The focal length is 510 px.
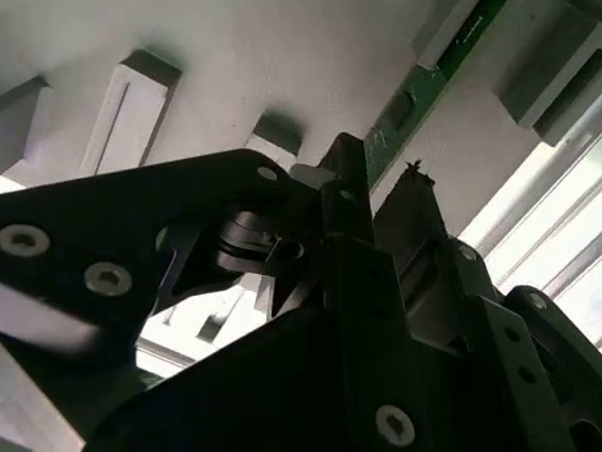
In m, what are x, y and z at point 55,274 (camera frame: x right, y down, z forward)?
(-0.032, 0.006, 0.069)

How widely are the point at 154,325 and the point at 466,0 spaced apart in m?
0.202

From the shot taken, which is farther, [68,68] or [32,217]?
[68,68]

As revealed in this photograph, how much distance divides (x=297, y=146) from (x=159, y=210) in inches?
3.77

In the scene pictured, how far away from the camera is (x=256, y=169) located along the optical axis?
0.370ft

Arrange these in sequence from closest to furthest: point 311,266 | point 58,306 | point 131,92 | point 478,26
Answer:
point 58,306 < point 311,266 < point 478,26 < point 131,92

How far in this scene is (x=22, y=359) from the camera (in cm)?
6.8

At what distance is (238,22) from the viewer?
161 mm

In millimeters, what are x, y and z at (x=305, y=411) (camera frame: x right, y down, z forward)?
(1, 25, 69)

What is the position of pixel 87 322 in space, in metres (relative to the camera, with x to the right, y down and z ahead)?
(-0.027, 0.012, 0.066)

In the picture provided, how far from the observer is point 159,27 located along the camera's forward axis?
165 mm

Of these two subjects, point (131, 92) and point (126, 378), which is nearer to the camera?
point (126, 378)

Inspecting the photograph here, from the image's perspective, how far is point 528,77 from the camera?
0.152 m

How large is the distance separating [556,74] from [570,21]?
0.75 inches

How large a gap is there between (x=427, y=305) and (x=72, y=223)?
7.4 centimetres

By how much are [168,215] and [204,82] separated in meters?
0.098

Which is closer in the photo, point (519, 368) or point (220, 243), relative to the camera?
point (519, 368)

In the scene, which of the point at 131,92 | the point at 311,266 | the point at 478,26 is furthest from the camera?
the point at 131,92

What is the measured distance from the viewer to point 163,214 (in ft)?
0.289

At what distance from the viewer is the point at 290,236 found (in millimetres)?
110

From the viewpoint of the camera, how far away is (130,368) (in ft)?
0.239

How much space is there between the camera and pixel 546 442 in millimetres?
69
